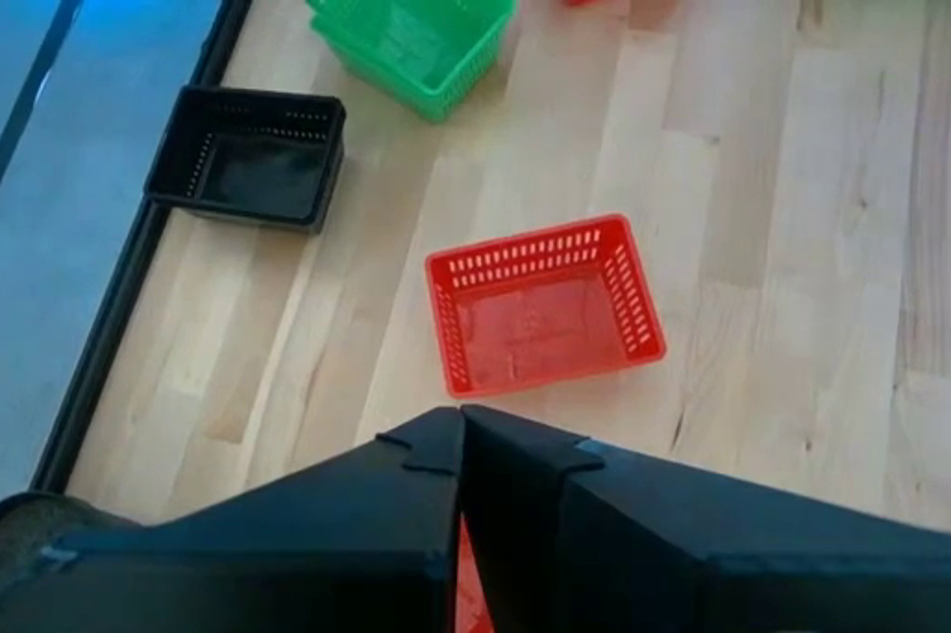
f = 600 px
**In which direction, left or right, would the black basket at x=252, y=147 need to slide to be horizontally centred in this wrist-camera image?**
Right

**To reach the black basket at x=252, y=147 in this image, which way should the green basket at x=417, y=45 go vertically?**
Down

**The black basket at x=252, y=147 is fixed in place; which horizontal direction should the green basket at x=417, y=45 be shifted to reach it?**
Left

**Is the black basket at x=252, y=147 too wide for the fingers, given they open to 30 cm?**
Nope

